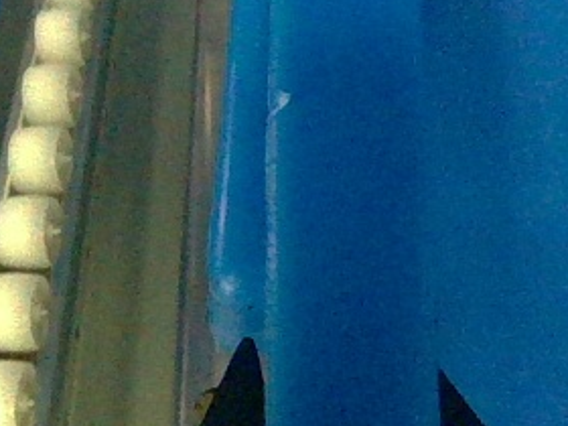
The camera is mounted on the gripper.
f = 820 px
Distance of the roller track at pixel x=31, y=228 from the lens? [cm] 33.3 centimeters
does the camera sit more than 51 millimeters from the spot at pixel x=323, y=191 yes
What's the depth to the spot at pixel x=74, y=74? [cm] 38.2 centimeters
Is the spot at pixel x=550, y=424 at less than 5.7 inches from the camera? no
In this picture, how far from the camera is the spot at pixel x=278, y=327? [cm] 6.9 centimeters
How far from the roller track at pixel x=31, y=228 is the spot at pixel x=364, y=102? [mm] 281 millimeters
